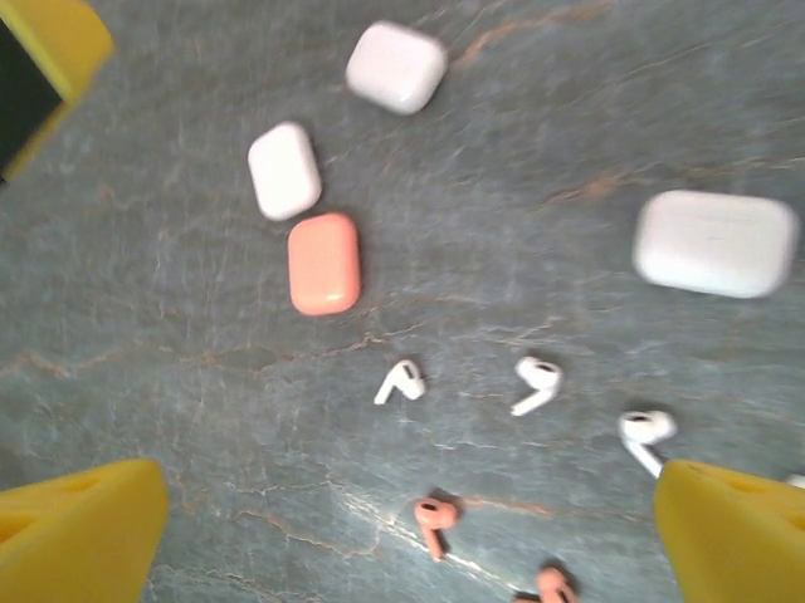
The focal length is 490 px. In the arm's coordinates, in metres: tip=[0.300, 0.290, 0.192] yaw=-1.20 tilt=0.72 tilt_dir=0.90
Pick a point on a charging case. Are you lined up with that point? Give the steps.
Charging case: at (713, 244)
Where the gripper would land, going straight down: (547, 412)
Gap right in the picture ≈ 0.077 m
Gap up in the picture ≈ 0.075 m
Picture right, in the arm's axes = (cos(yaw), sin(yaw)) = (cos(-1.20), sin(-1.20)) = (0.362, -0.932)
Picture up, in the arm's axes = (-sin(yaw), cos(yaw)) = (0.932, 0.362)
Move = gap right × picture right + gap up × picture up = 0.077 × (0.362, -0.932) + 0.075 × (0.932, 0.362) = (0.098, -0.045) m
Target = tip + move = (0.300, 0.290) + (0.098, -0.045) = (0.398, 0.245) m
Distance to move = √(0.098² + (-0.045)²) = 0.108 m
Lined up (within 0.02 m)? 0.108 ≥ 0.02, so no
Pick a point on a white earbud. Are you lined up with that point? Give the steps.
White earbud: at (404, 377)
Where the gripper would land, going straight down: (547, 412)
Gap right in the picture ≈ -0.073 m
Gap up in the picture ≈ 0.017 m
Picture right, in the arm's axes = (cos(yaw), sin(yaw)) = (cos(-1.20), sin(-1.20)) = (0.362, -0.932)
Picture up, in the arm's axes = (-sin(yaw), cos(yaw)) = (0.932, 0.362)
Move = gap right × picture right + gap up × picture up = -0.073 × (0.362, -0.932) + 0.017 × (0.932, 0.362) = (-0.011, 0.074) m
Target = tip + move = (0.300, 0.290) + (-0.011, 0.074) = (0.289, 0.364) m
Distance to move = √((-0.011)² + 0.074²) = 0.075 m
Lined up (within 0.02 m)? 0.075 ≥ 0.02, so no
